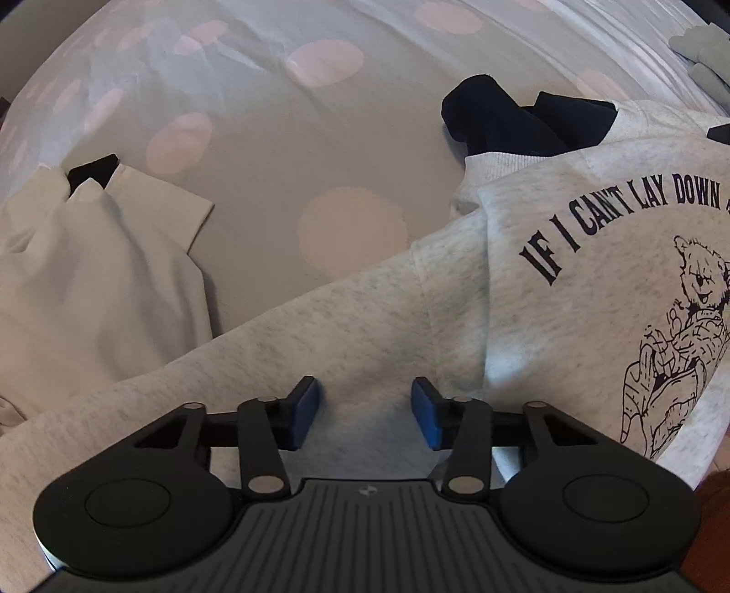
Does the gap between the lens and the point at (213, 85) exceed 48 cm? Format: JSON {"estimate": false}
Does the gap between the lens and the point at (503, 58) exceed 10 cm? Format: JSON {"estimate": true}
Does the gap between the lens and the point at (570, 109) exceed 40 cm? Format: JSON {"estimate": false}
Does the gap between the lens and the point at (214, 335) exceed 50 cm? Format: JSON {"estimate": false}
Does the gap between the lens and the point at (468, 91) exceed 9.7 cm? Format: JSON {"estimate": true}
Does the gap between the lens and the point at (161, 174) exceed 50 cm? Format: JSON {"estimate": false}
